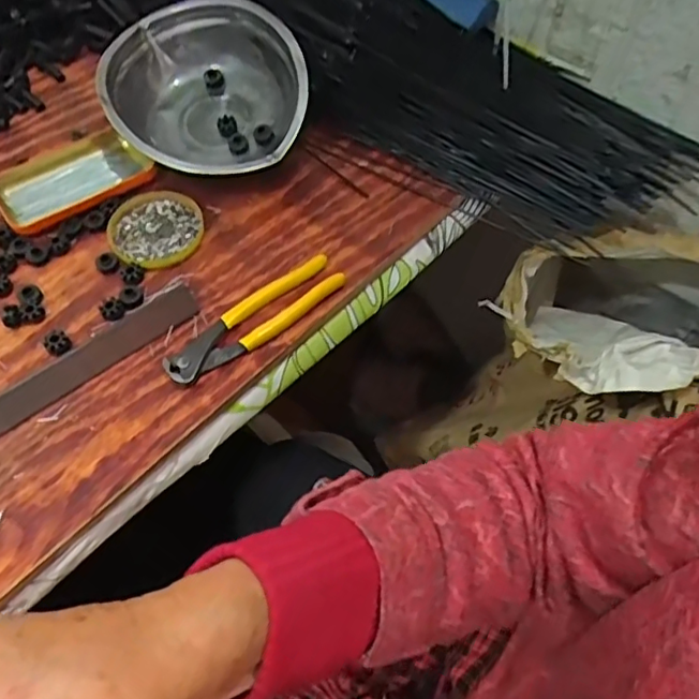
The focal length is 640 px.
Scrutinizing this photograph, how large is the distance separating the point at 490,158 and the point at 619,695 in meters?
0.49

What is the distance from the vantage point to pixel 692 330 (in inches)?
33.90

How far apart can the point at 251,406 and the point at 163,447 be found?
8.3cm

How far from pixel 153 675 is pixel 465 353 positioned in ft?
3.80

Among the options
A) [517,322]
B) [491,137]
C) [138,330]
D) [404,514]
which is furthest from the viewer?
[517,322]

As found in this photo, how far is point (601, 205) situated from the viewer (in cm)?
63.3

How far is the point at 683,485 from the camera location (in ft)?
0.86

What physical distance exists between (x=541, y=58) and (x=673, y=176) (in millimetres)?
215

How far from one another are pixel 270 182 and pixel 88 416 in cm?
27.2

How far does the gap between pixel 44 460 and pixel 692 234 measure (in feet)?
2.35

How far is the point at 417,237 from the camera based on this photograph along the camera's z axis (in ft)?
1.98

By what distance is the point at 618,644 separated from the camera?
28.1 centimetres

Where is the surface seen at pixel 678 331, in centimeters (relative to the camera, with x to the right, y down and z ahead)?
(45.0, -2.4, 88.1)

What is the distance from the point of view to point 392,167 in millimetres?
652

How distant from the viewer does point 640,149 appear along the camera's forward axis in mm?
675

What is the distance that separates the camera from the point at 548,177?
2.033 feet

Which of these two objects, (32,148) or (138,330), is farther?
(32,148)

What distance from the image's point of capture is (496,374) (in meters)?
1.07

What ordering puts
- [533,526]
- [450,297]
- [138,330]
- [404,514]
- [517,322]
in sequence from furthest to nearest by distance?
[450,297] → [517,322] → [138,330] → [533,526] → [404,514]

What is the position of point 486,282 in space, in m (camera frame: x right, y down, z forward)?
(0.214, -0.105, 1.008)

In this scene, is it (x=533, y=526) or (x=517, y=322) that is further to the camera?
(x=517, y=322)

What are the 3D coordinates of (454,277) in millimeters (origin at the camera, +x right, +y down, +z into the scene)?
(169, -117, 1042)
